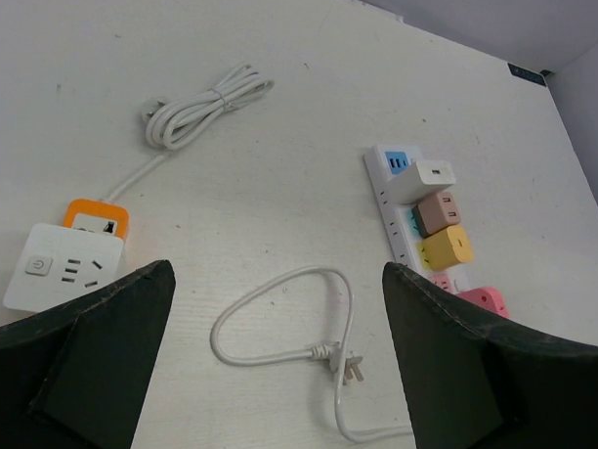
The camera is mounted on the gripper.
Operator: Farther one, the surface at (476, 445) or the surface at (335, 279)?
Robot: The surface at (335, 279)
Operator: Farther one, the surface at (397, 234) or the surface at (93, 372)?
Robot: The surface at (397, 234)
Operator: Farther one, the surface at (470, 158) or the surface at (235, 280)?
Robot: The surface at (470, 158)
Operator: camera to the surface at (379, 343) distance pls
Robot: 0.423 m
